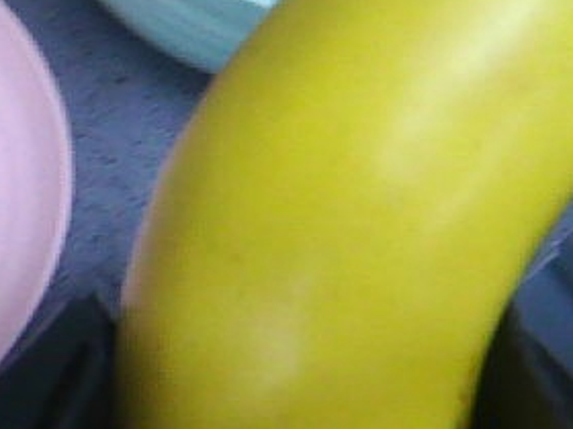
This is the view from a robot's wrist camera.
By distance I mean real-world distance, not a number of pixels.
The spot at (375,287) lies at a distance from the spot at (125,197) of about 26.7 centimetres.
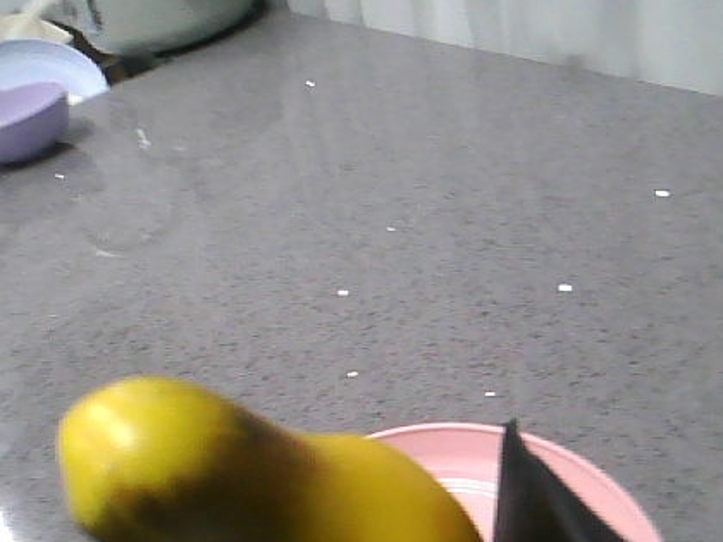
The spot at (634,277) lies at a distance from the spot at (136,222) of about 40.9 centimetres.
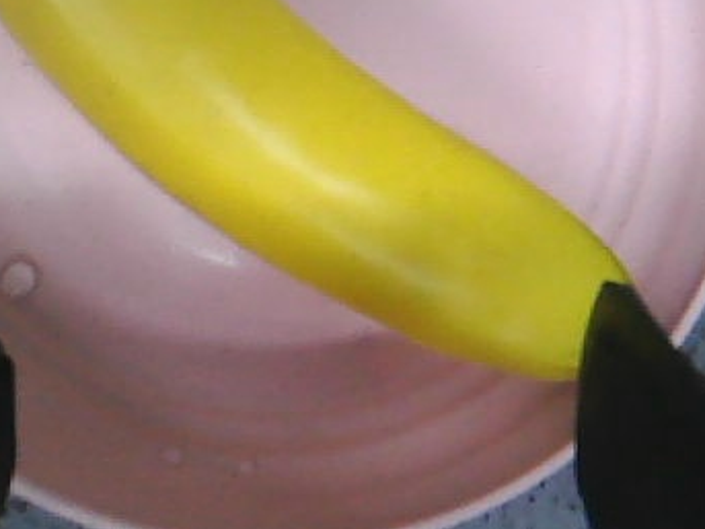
The spot at (165,324) lies at a distance from the spot at (352,206) of about 5.2 centimetres.
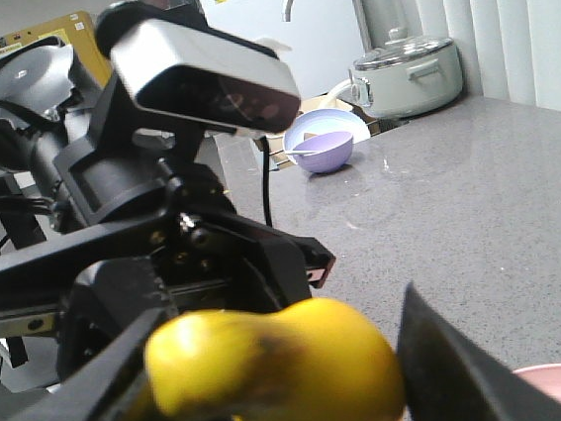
The spot at (460,13) lies at a distance from the spot at (543,353) of about 85.6 centimetres.
